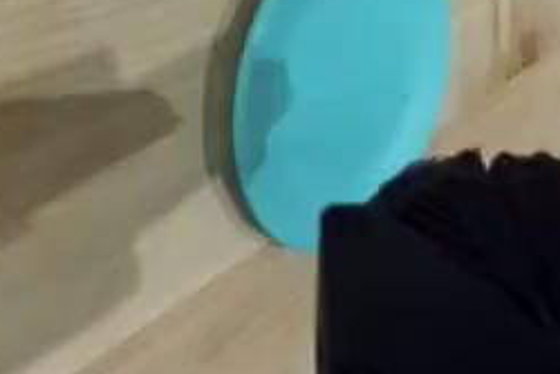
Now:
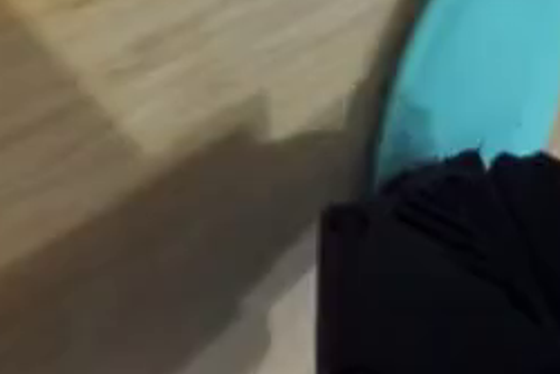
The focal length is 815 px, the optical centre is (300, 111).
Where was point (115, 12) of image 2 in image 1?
out of view
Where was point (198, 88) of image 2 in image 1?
[48, 21]
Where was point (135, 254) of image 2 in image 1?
out of view
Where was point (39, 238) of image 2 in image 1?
out of view
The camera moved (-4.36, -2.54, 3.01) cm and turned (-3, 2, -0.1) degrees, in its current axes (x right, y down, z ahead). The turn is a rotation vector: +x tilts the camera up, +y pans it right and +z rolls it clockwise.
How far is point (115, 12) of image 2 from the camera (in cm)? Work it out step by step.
In image 1: out of view, so can't triangulate
Depth ≈ 12.8 cm
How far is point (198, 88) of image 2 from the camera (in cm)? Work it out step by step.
In image 1: (48, 21)
Lens distortion: small
Without the rotation = (48, 21) rotated by (3, -2, 0.1) degrees = (15, -24)
Disparity in x = 15 − 198 = -183 px
Pixels from centre = 15 − 300 = -285 px
Depth = (focal length × move right − pixels from centre × move ahead) ÷ disparity = (815 × (-4.36) − (-285) × 3.01) ÷ (-183) = (-3553.4 − (-857.85)) ÷ (-183) = -2695.55 ÷ (-183) = 14.7 cm
